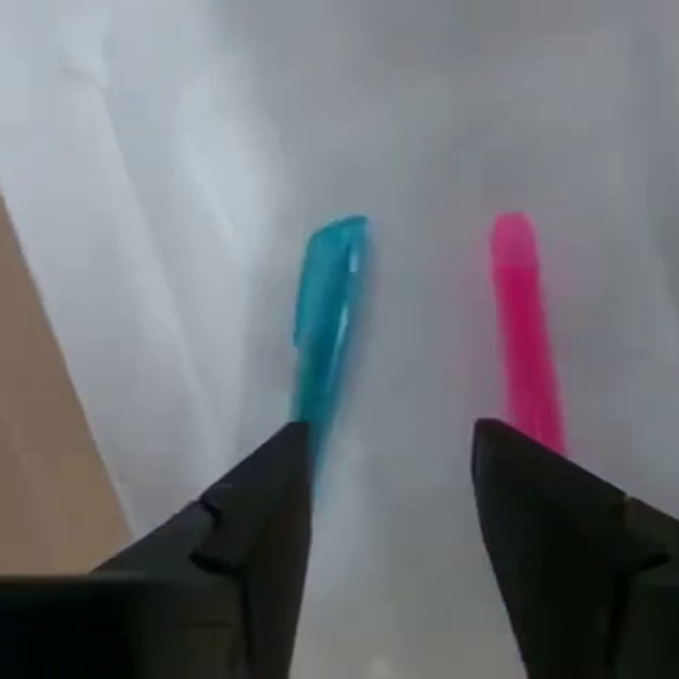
Q: If the teal marker near (336, 251) were turned to face toward the pink marker near (532, 402), which way would it face in the image, right or left?
A: right
Q: The arm sets a ruler down so it separates the teal marker near (336, 251) from the pink marker near (532, 402). Which side of the ruler is the teal marker near (336, 251) on in the image, right or left?
A: left
Q: If your eyes travel up the frame, which of the pink marker near (532, 402) or the teal marker near (336, 251) is the final one they meet?
A: the teal marker
